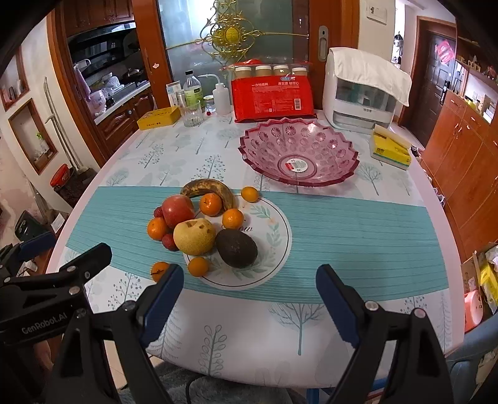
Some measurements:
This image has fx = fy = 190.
Which object, the dark fruit at (237, 249) or the yellow tissue pack at (388, 148), has more distance to the camera? the yellow tissue pack
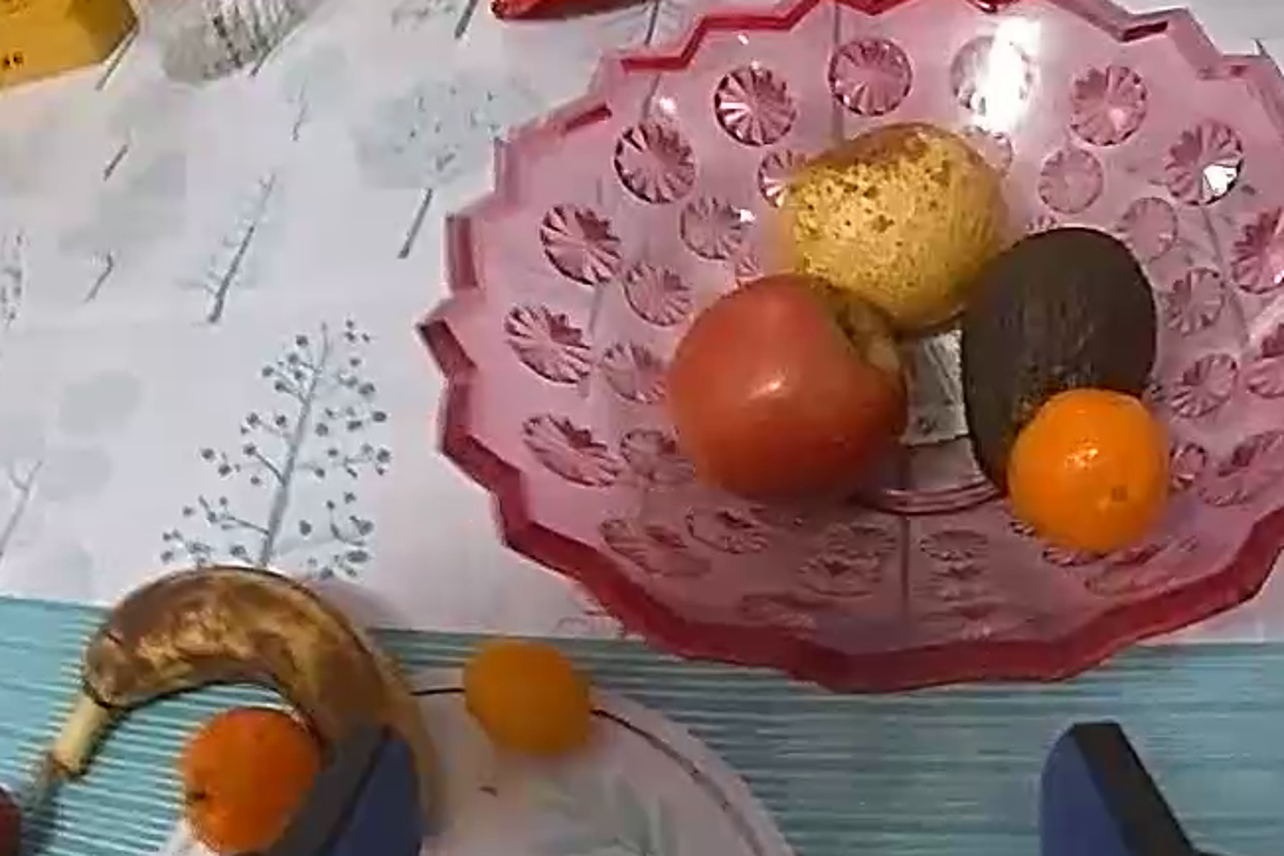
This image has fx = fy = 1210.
Which object, the pink bowl at (631, 202) or the small orange at (1093, 451), has more distance to the camera? the pink bowl
